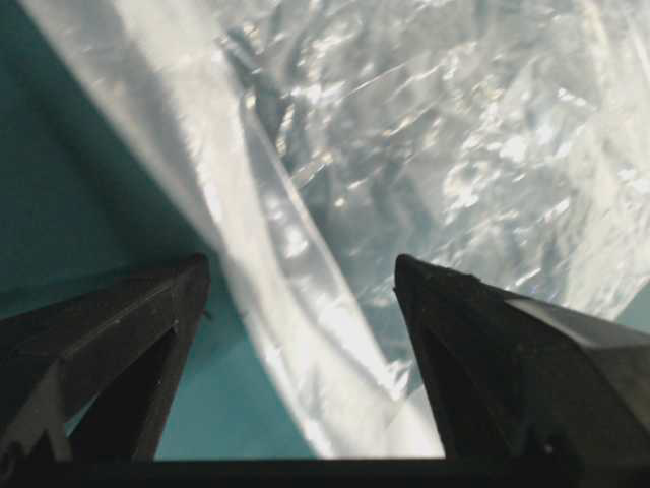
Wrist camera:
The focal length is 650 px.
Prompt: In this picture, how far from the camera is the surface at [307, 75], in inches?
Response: 6.7 in.

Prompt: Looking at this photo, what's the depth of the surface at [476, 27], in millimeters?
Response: 201 mm.

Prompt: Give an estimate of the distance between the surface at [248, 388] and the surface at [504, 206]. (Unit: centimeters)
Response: 10.3 cm.

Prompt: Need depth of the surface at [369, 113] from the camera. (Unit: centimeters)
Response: 18.1 cm.

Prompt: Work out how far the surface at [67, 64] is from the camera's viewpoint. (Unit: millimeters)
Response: 135 mm.

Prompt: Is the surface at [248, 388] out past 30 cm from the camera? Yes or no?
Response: No.

